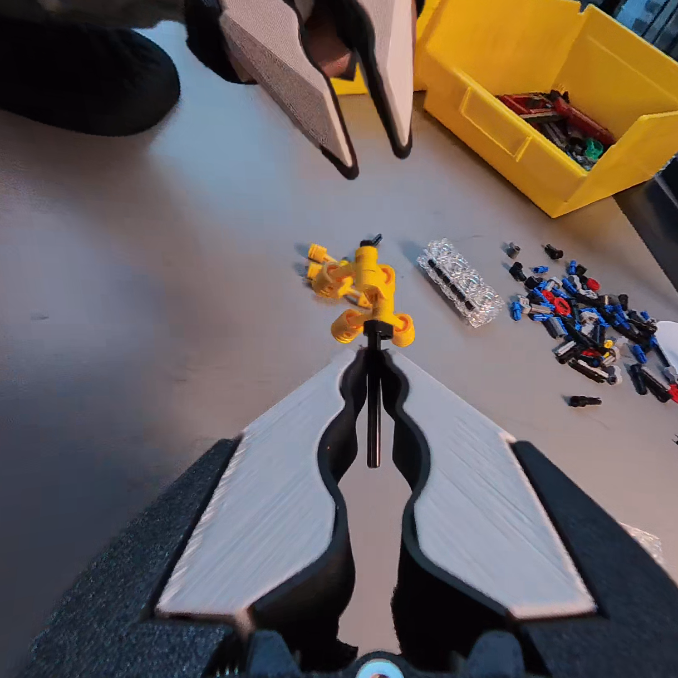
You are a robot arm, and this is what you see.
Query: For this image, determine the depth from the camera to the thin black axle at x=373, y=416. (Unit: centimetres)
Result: 14.2 centimetres
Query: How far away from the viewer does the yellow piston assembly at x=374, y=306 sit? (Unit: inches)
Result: 6.0 inches
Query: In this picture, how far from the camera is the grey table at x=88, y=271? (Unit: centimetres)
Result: 24.6 centimetres
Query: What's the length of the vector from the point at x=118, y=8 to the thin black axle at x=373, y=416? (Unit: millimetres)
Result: 298 millimetres
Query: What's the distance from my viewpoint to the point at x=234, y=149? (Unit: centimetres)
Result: 35.4 centimetres
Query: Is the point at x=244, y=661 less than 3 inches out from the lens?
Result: yes
